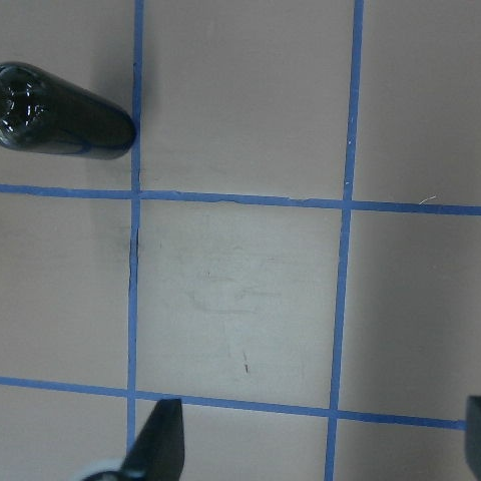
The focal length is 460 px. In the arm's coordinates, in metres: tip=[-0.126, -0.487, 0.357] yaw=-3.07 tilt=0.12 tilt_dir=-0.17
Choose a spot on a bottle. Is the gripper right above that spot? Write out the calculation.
Bottle: at (29, 110)
Going straight down, the gripper lands at: (333, 268)
Gap right in the image ≈ -0.232 m
Gap up in the image ≈ 0.147 m
Image right, in the arm's axes = (cos(yaw), sin(yaw)) = (cos(-3.07), sin(-3.07)) = (-0.997, -0.072)
Image up, in the arm's axes = (-sin(yaw), cos(yaw)) = (0.072, -0.997)
Move = gap right × image right + gap up × image up = -0.232 × (-0.997, -0.072) + 0.147 × (0.072, -0.997) = (0.242, -0.130) m
Goal = tip + move = (-0.126, -0.487) + (0.242, -0.130) = (0.116, -0.617) m
Distance to move = √(0.242² + (-0.130)²) = 0.275 m
Lined up (within 0.02 m)? 0.275 ≥ 0.02, so no
